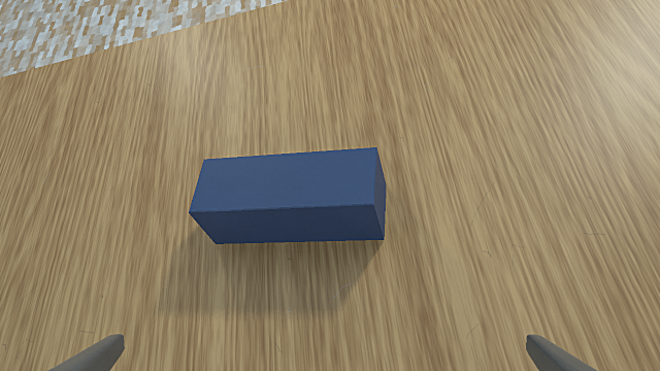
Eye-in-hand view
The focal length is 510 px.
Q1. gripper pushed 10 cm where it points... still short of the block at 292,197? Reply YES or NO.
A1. YES

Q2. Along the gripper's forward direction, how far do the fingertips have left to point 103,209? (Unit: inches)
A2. 11.1

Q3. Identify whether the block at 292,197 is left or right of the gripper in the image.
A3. left

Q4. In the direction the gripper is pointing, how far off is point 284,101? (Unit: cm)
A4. 32.3

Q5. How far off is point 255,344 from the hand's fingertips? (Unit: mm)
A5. 204

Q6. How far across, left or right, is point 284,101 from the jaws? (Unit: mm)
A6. left by 42

